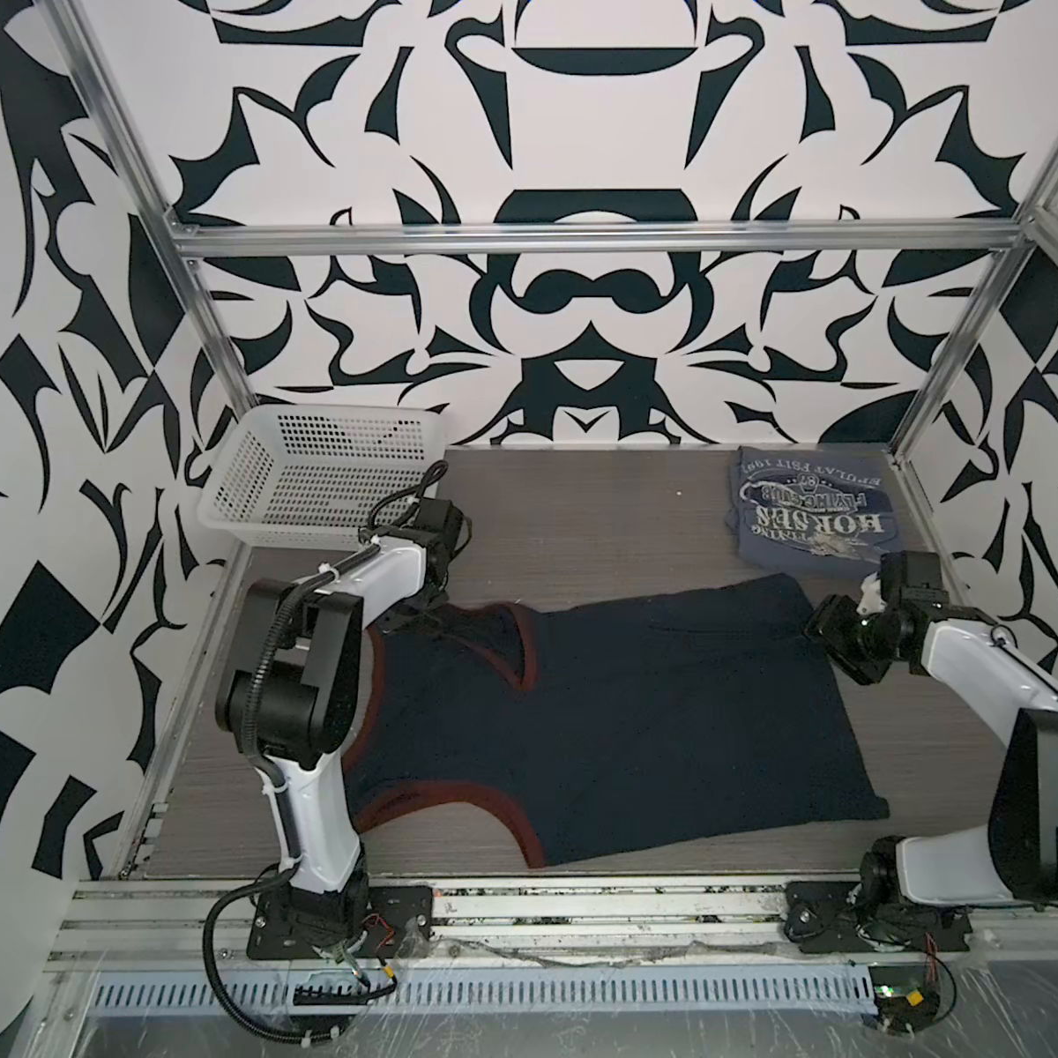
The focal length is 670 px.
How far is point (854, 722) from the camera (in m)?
0.901
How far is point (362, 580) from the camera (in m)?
0.600
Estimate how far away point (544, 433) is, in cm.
126.9
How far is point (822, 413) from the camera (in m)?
1.229
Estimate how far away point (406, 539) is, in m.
0.720
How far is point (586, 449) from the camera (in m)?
1.265
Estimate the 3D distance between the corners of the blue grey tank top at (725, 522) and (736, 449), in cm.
16.5
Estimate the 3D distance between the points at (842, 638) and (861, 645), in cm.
3.7
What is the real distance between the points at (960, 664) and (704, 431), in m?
0.735
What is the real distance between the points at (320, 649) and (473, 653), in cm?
44.9
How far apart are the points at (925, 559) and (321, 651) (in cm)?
63.0
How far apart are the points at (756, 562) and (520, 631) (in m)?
0.399
